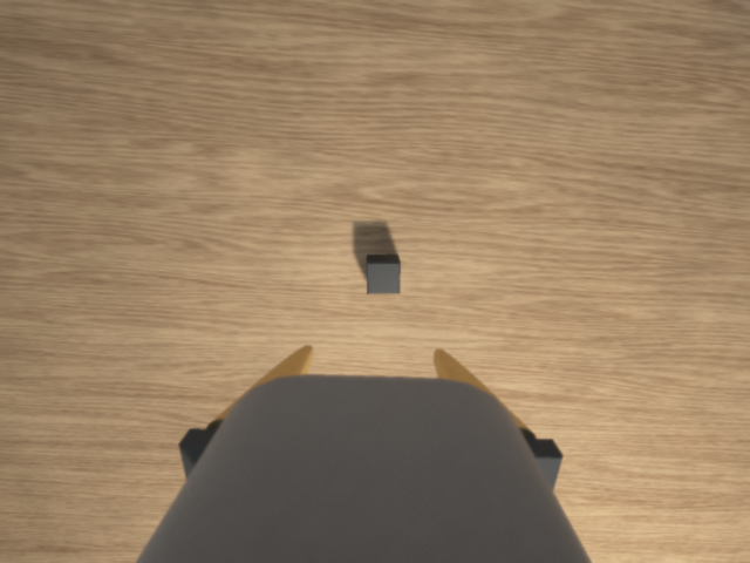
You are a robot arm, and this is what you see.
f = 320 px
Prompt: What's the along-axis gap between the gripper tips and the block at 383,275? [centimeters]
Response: Approx. 12.5 centimetres

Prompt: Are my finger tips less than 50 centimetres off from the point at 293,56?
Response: Yes

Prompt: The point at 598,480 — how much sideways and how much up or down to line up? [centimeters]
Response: Right 25.1 centimetres; down 25.9 centimetres

